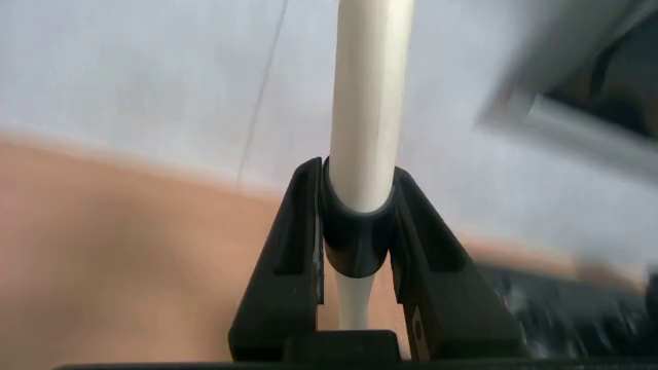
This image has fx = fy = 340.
> From where this photo was taken, how far away is the surface at column 56, row 261? Reply in plain English.
Relative to the camera, the surface at column 56, row 261 sits at a depth of 46.1 cm.
> Checking: how far is the surface at column 180, row 132 from my camera right now? Reply in plain English.
The distance between the camera and the surface at column 180, row 132 comes out to 63.8 cm.
> farther from camera: the surface at column 84, row 158 than the surface at column 165, row 300? Reply YES or NO.
YES.
> Please determine whether the surface at column 126, row 174 is closer to the camera than the surface at column 42, row 248. Reply YES or NO.
NO.
> I'd like the distance from the camera to the surface at column 13, row 276. Reply in plain English.
Relative to the camera, the surface at column 13, row 276 sits at a depth of 42.6 cm.
> Measure the straight-line distance from the surface at column 84, row 158 to the surface at column 13, row 276. Reply in plain English.
The vector from the surface at column 84, row 158 to the surface at column 13, row 276 has a length of 26.8 cm.
> Straight-line distance, the surface at column 56, row 261 to the surface at column 126, row 174? Reply in plain English.
In the real scene, the surface at column 56, row 261 and the surface at column 126, row 174 are separated by 22.0 cm, point to point.
